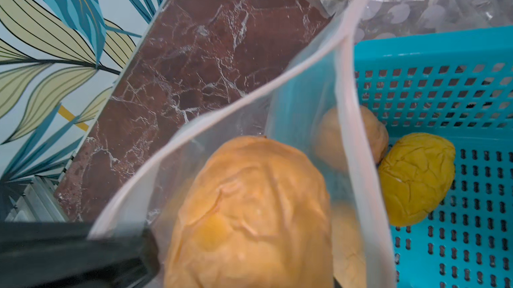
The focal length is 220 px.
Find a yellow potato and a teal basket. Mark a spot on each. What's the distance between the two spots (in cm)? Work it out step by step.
Yellow potato: pixel (417, 170), depth ≈ 19.6 cm
Teal basket: pixel (483, 89), depth ≈ 18.1 cm
Difference across the image ≈ 7.6 cm
Depth difference = 19.6 − 18.1 = 1.5 cm
Total distance = √(difference across the image² + depth difference²) = √(7.6² + 1.5²) = 7.7 cm
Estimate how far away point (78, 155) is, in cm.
46.1
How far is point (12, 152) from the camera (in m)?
0.450
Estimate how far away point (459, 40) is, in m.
0.162
